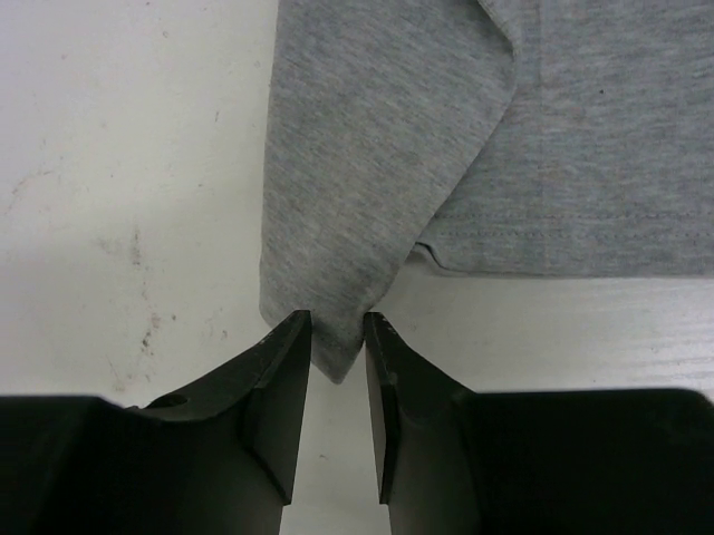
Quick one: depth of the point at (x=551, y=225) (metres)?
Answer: 0.148
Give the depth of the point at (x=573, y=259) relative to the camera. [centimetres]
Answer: 14.7
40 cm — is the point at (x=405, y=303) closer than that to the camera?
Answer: Yes.
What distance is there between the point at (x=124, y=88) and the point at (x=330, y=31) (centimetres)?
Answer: 11.2
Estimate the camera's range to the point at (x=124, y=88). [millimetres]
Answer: 207
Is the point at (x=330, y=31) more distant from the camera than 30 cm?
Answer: No.
